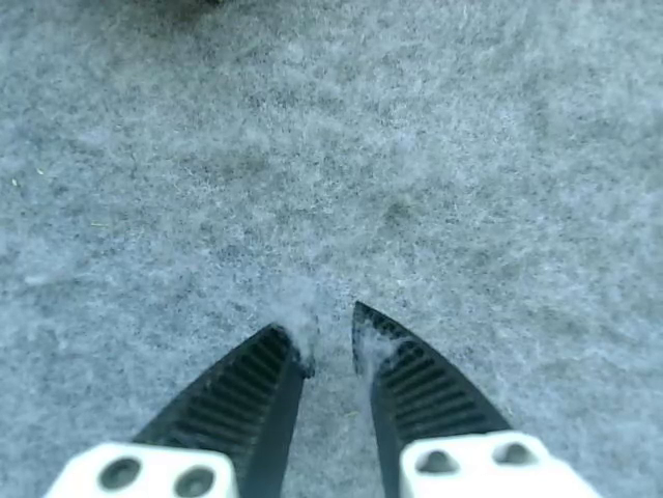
<question>Can you tell if the surface at (128, 462) is closer to the camera than the surface at (495, 329)?</question>
<answer>yes</answer>
<question>The surface at (133, 79) is how far from the camera? Roughly is fine. Tell me briefly.</question>
<answer>142 mm, roughly.</answer>
<question>Pick the farther one: the surface at (318, 186) or the surface at (204, 424). Answer in a sentence.</question>
<answer>The surface at (318, 186) is more distant.</answer>
<question>quick q: the surface at (38, 193) under 70 mm from the cam?</question>
<answer>no</answer>
<question>The surface at (659, 132) — depth? Roughly is fine. Tell me briefly.</question>
<answer>Approximately 133 mm.</answer>
<question>Can you measure the surface at (133, 79) to the surface at (128, 462)? Roughly is fine. Tell me briefly.</question>
<answer>Looks like 114 mm.</answer>
<question>Estimate the distance that separates the surface at (318, 186) and the surface at (659, 132). Roughly is fine. Answer in a sentence.</question>
<answer>My estimate is 98 mm.</answer>
